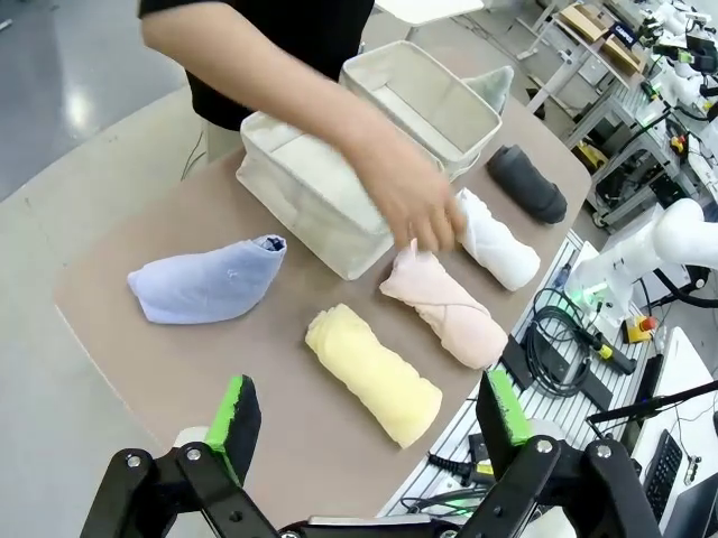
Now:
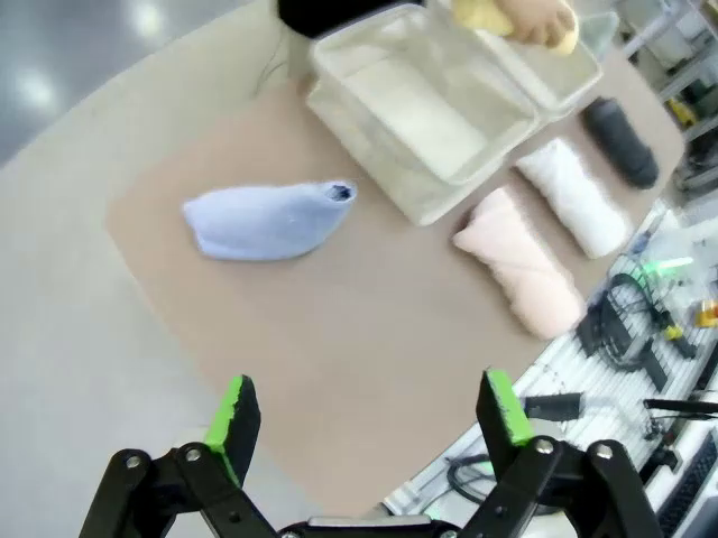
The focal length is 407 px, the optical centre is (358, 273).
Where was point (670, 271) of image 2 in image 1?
[596, 296]
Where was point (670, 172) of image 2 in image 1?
[579, 206]
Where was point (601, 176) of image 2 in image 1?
[511, 217]
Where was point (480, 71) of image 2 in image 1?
[389, 135]
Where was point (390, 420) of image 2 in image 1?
[344, 464]
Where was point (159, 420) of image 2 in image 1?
hidden
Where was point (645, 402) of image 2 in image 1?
[593, 418]
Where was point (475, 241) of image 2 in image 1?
[399, 287]
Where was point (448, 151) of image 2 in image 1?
[366, 212]
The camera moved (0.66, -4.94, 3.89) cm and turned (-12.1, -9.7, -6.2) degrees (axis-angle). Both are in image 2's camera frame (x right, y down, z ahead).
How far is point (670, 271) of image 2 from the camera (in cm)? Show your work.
Same point in image 1: (596, 296)
Lens distortion: too large to triangulate
Estimated depth ≈ 80.6 cm
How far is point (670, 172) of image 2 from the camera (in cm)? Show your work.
Same point in image 1: (579, 206)
Lens distortion: too large to triangulate
Estimated depth ≈ 73.7 cm
